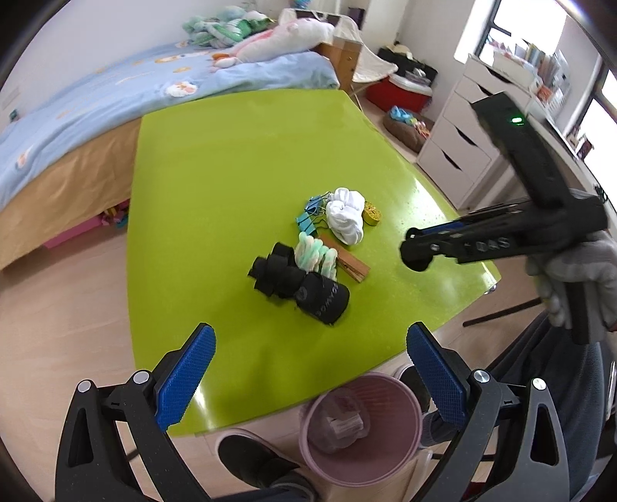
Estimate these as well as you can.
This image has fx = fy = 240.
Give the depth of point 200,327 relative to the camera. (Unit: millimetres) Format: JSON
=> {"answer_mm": 101}
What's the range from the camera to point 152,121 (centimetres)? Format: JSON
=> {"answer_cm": 34.0}
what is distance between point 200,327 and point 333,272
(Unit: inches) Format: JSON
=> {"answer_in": 5.5}
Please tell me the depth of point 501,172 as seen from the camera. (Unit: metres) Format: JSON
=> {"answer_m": 0.762}
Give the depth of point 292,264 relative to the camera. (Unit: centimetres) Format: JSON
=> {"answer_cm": 20.5}
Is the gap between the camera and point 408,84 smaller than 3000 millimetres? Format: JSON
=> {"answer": true}
